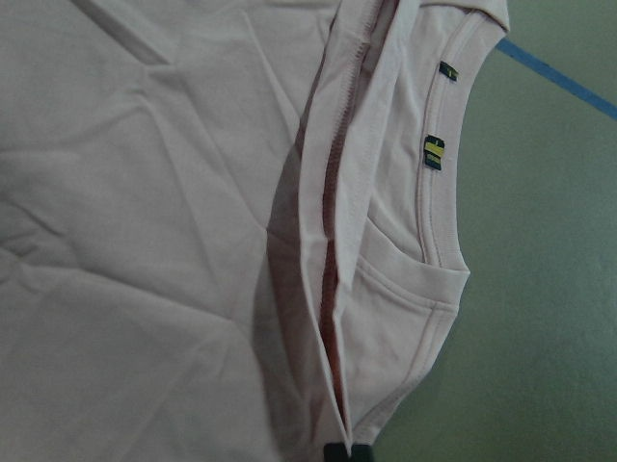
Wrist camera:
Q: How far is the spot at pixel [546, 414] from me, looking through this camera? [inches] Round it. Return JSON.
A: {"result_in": 9}
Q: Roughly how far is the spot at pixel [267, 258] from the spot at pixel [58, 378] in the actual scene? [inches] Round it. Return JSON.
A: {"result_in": 3}
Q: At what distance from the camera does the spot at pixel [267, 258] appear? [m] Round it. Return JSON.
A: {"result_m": 0.19}
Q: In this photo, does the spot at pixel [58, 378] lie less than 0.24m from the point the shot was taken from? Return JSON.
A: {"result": true}
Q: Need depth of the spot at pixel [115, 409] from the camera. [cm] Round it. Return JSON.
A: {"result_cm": 16}
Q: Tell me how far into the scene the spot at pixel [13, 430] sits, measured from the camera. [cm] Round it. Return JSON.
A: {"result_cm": 14}
